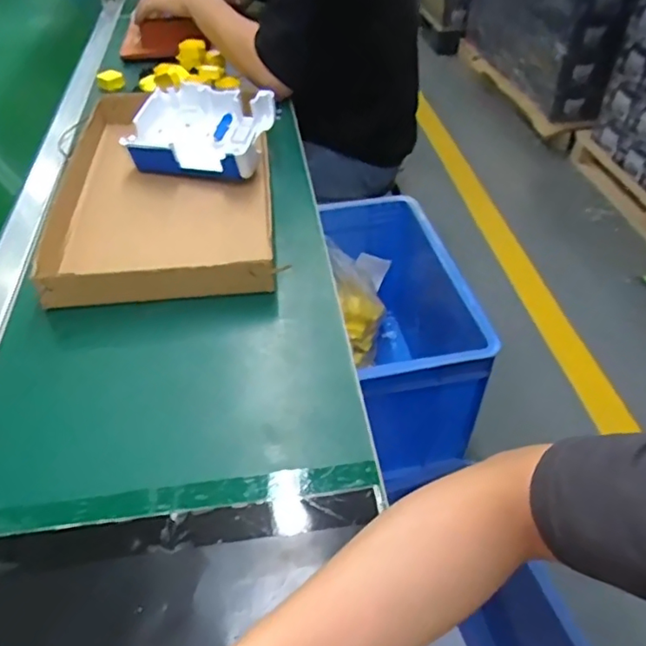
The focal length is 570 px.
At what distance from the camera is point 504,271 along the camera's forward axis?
76.80 inches

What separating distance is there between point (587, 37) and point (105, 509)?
2.427m

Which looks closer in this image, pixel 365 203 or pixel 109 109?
pixel 109 109

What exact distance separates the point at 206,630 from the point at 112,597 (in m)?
0.074

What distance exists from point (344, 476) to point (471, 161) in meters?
2.122

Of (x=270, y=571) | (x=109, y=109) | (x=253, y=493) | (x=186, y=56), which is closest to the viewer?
(x=270, y=571)

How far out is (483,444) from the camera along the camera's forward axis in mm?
2312

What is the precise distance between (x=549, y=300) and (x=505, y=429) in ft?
2.480

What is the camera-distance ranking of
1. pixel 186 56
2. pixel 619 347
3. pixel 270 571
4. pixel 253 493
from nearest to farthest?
pixel 270 571 → pixel 253 493 → pixel 186 56 → pixel 619 347

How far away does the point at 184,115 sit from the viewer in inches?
33.17

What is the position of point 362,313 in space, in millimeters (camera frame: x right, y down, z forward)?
(72, -18, 1043)

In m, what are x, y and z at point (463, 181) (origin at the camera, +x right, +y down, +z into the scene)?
(0.535, -0.539, 2.186)

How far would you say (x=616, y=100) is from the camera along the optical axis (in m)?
2.105

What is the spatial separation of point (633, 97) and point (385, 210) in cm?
146.3

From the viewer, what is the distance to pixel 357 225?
1081 mm

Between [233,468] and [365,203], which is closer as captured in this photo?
[233,468]

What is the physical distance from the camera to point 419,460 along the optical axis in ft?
3.213

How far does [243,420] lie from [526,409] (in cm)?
201.8

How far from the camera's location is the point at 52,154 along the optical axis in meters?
0.869

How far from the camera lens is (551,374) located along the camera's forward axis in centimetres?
218.6

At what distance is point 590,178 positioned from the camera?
7.225 feet

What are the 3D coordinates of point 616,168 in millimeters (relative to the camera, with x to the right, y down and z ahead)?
(1031, -542, 2015)

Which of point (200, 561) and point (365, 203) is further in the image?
point (365, 203)
